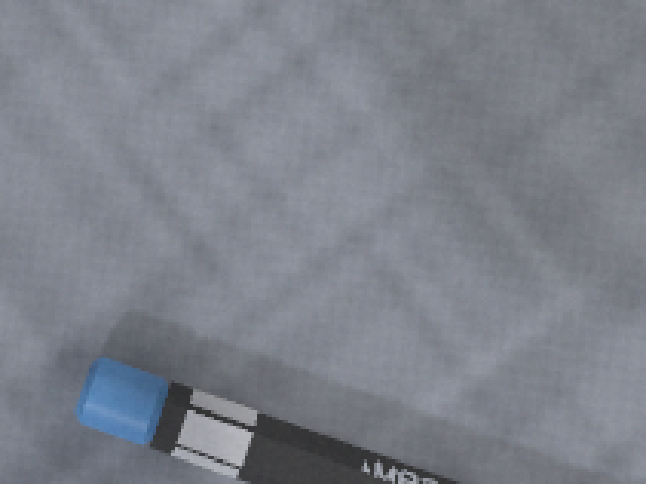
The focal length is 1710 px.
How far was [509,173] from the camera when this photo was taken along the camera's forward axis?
21.8 cm

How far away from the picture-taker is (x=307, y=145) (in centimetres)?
21.7

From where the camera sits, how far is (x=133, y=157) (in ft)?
0.707

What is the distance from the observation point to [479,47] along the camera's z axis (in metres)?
0.218

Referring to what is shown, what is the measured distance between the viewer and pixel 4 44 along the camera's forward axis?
21.4 cm

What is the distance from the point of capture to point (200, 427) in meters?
0.209
